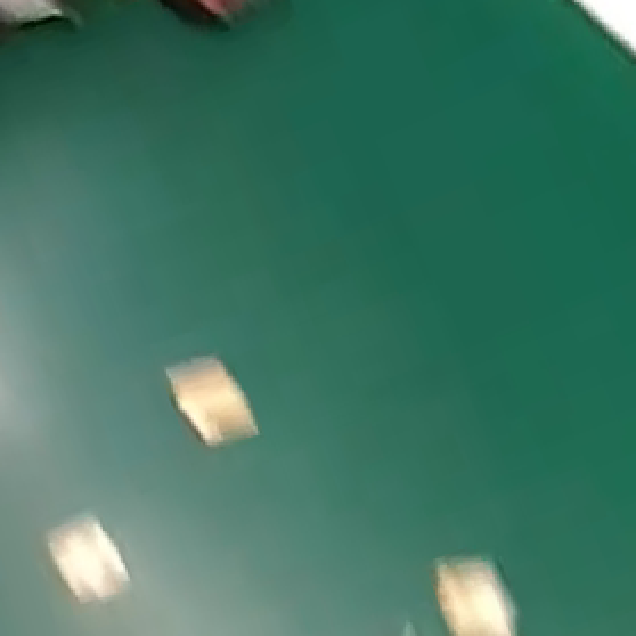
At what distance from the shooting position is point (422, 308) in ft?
1.796

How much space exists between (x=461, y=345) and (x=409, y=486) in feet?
0.208

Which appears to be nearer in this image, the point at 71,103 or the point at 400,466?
the point at 71,103

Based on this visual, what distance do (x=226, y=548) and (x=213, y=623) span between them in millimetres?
34

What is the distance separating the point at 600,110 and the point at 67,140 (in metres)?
0.185

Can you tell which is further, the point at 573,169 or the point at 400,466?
the point at 400,466

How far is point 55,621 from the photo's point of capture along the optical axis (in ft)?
1.919

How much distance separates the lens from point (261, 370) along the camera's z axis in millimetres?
558

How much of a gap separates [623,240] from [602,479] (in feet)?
0.307

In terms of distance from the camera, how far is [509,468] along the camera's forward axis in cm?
56.2

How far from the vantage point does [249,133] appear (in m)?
0.508

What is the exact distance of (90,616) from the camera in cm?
58.5

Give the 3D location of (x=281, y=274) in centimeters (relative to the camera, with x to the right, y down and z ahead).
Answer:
(-1.4, -1.6, 53.9)

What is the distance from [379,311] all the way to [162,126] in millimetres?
111

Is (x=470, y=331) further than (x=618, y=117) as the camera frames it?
Yes

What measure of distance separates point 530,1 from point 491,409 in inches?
6.27

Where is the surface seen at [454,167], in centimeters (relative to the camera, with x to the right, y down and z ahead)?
(4.9, -5.3, 51.8)

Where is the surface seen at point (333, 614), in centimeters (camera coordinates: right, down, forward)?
(0.7, 12.4, 58.6)

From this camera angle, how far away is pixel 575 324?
1.785ft

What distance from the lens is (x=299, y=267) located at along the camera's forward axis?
21.15 inches

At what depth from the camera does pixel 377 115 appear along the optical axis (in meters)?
0.507
